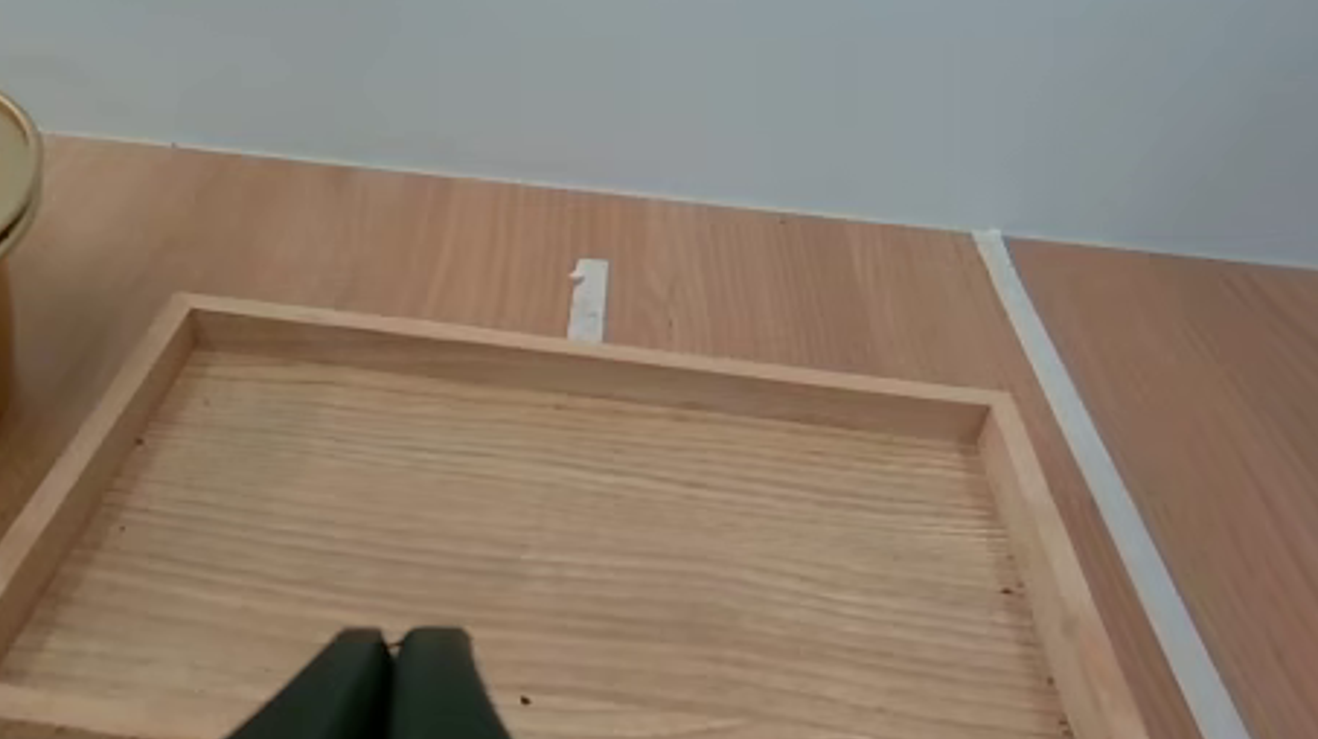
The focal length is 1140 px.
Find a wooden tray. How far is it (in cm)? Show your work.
Pixel: (775, 609)
Opposite edges: (13, 527), (1120, 679)
Span in pixels = sqrt((1120 - 13)^2 + (679 - 527)^2) = 1117 px
Physical span ≈ 25.9 cm
Depth = focal length * physical span / span in pixels = 1140 * 25.9 / 1117 = 26.4 cm
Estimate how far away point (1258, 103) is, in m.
0.434
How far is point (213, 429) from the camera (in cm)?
32.8
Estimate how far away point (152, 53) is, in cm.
47.1
